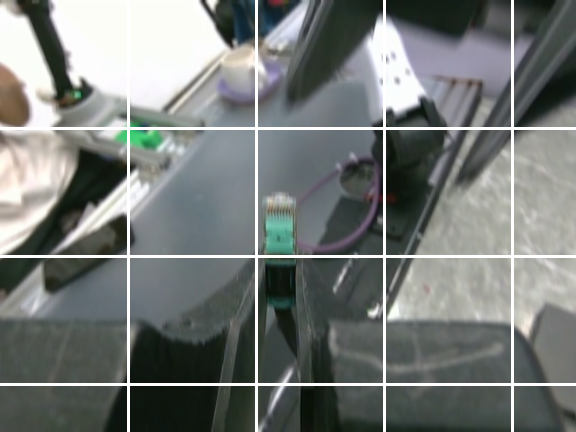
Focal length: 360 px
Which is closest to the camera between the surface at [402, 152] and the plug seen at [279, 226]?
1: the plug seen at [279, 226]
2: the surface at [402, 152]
1
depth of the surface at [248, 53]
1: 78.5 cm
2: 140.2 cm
1
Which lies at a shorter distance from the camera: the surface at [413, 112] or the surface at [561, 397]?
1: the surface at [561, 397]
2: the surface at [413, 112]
1
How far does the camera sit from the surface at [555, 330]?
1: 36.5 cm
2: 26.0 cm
1
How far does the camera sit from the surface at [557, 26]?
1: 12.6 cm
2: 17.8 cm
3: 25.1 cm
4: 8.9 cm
4
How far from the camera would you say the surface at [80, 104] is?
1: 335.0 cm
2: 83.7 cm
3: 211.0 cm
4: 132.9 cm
2
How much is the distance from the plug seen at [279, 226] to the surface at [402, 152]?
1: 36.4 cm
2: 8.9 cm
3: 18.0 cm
1
